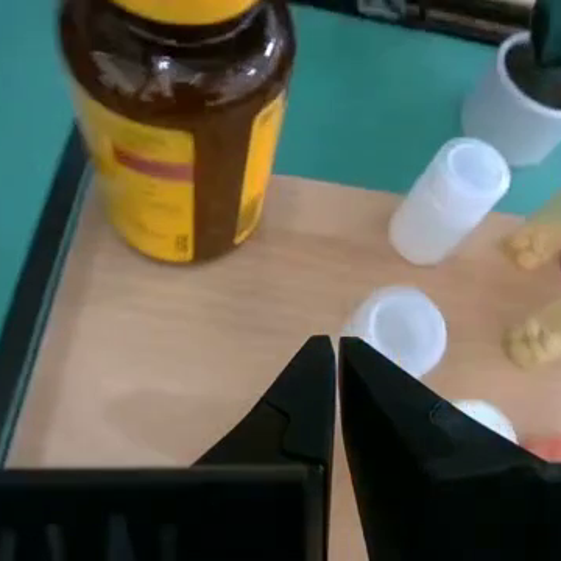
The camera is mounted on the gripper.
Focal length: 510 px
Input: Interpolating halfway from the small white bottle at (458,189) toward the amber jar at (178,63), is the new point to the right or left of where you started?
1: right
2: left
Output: 2
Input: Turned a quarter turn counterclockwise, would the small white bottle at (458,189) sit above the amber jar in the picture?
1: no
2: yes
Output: 2
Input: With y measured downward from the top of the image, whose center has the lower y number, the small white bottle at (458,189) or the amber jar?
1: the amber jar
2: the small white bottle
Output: 1
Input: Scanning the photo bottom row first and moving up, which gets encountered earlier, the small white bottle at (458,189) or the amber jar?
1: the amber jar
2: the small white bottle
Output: 2
